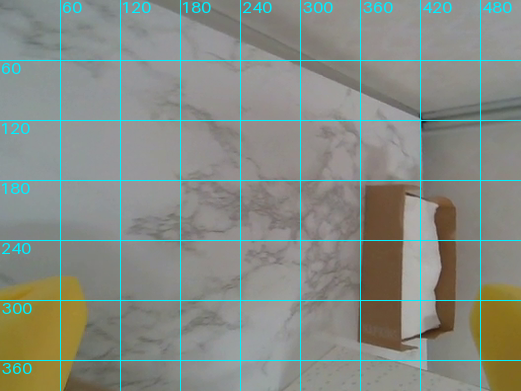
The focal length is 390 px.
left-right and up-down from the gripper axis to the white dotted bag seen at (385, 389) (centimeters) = right 10, down 27
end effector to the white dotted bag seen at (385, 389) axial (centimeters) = 15
